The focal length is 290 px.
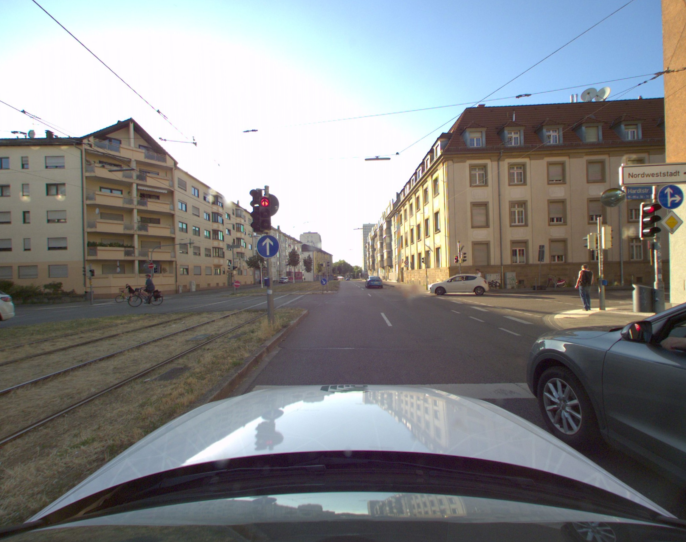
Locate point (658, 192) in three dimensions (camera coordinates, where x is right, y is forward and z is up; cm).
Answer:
(763, 707, 186)

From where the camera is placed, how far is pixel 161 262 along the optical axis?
34.6m

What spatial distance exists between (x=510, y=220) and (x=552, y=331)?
25.8 metres

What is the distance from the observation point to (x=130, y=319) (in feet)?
35.3

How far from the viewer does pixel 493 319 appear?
942 centimetres

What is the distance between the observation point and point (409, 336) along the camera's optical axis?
7.11 meters

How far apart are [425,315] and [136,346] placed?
8766 millimetres

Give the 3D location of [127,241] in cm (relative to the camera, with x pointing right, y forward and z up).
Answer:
(-2415, 3227, 325)

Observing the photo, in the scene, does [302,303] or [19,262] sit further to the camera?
[19,262]

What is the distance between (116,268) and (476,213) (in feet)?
122

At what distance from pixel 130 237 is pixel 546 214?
4205cm

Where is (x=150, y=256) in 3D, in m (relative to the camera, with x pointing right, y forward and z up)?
(-21.29, 31.97, 1.55)

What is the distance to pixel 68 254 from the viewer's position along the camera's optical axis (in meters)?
29.4

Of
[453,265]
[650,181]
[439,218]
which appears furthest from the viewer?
[439,218]

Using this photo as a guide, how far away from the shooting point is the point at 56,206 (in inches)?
1160

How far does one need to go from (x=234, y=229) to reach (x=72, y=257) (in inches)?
1069

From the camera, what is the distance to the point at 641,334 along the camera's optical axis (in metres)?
2.02

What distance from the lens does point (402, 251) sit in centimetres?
4419

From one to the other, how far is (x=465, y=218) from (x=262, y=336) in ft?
75.6

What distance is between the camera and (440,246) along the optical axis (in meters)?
27.4

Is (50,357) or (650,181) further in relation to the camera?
(650,181)

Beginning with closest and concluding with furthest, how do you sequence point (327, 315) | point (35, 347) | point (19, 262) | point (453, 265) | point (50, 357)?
point (50, 357)
point (35, 347)
point (327, 315)
point (453, 265)
point (19, 262)

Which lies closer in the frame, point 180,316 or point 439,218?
point 180,316
